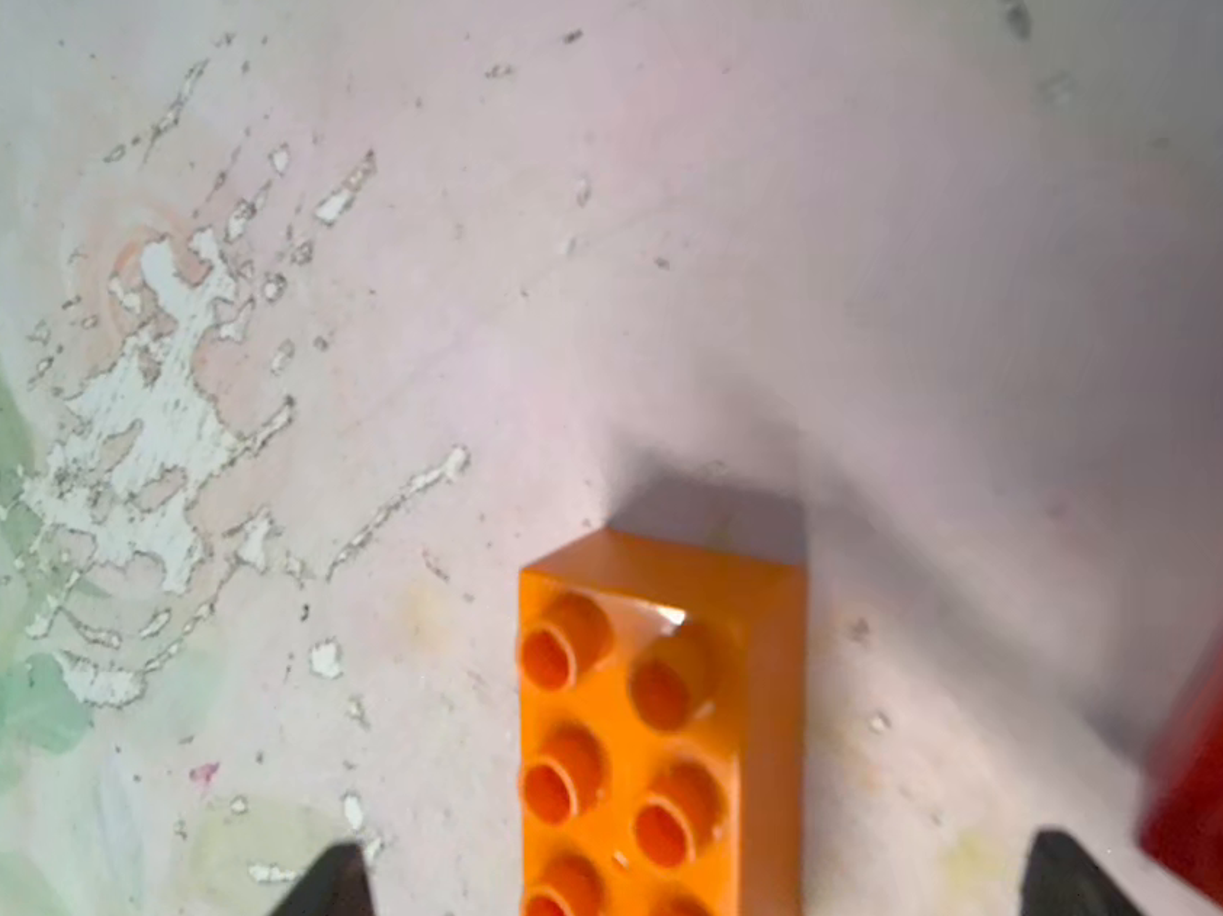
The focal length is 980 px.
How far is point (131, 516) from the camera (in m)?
0.197
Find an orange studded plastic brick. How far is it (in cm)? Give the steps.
Pixel: (663, 630)
Edge pixels: (522, 777), (801, 782)
Apparent size = √((801 - 522)² + (782 - 777)²) = 279 px
Actual size ≈ 3.5 cm
Distance from the camera = focal length × actual size / apparent size = 980 × 3.5 / 279 = 12.3 cm
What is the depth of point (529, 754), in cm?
12.1
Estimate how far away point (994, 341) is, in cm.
11.1
